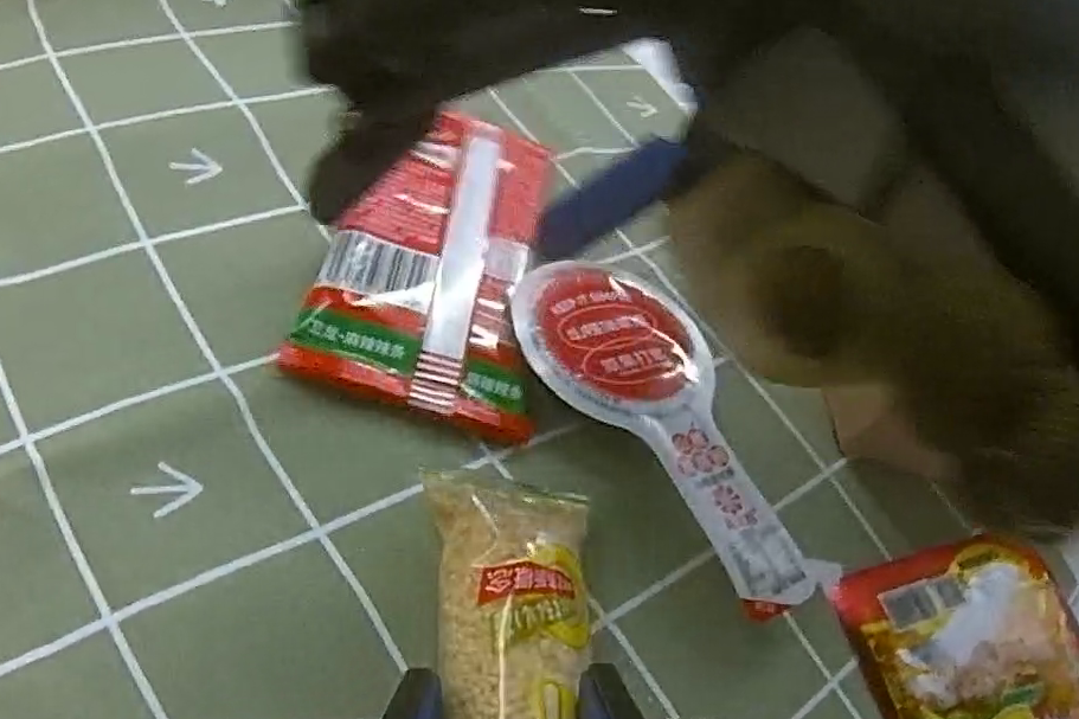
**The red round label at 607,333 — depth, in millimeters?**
240 mm

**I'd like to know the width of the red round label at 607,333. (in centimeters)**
4.8 cm

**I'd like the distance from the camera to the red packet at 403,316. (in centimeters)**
22.4 cm

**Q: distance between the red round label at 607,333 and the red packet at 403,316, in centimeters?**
5.6 cm

